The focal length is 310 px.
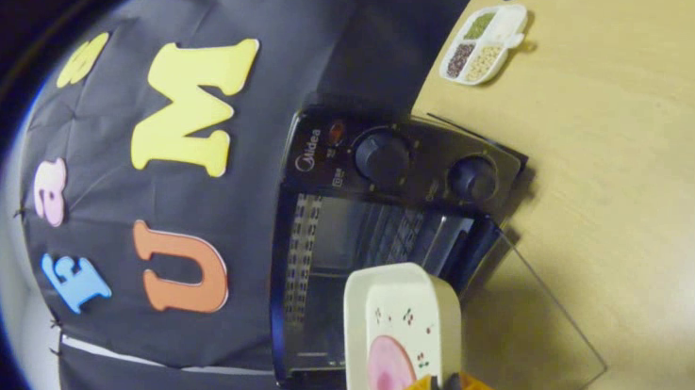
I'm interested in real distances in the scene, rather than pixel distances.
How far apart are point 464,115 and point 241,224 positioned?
1.997ft

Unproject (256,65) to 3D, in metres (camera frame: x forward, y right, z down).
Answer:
(0.597, -0.228, -0.335)

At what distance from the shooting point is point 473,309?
0.907 feet

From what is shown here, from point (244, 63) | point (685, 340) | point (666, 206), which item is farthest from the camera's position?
point (244, 63)

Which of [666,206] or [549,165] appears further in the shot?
[549,165]

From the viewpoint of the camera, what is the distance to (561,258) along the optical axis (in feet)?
0.613

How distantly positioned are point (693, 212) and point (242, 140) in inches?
29.40

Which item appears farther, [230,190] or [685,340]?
[230,190]

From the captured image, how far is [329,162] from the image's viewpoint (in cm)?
20.1

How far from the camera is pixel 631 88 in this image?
0.469 feet

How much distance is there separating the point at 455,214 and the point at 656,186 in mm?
165

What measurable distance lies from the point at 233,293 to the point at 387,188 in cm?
81.7

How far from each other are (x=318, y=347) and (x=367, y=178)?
0.842ft

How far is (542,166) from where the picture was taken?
0.229m

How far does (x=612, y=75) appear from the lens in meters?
0.161

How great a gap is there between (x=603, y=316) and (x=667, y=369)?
6.9 centimetres

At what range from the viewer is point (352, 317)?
23.8cm

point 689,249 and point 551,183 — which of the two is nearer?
point 689,249

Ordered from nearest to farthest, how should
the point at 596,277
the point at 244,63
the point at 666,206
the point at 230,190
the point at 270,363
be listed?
1. the point at 666,206
2. the point at 596,277
3. the point at 244,63
4. the point at 230,190
5. the point at 270,363

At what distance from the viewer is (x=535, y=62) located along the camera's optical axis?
25.9 centimetres

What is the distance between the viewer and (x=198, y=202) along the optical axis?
2.357 ft

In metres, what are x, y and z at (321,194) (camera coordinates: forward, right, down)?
(0.213, -0.019, -0.001)

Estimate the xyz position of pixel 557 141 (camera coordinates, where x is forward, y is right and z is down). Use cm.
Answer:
(21.5, 17.5, -6.4)
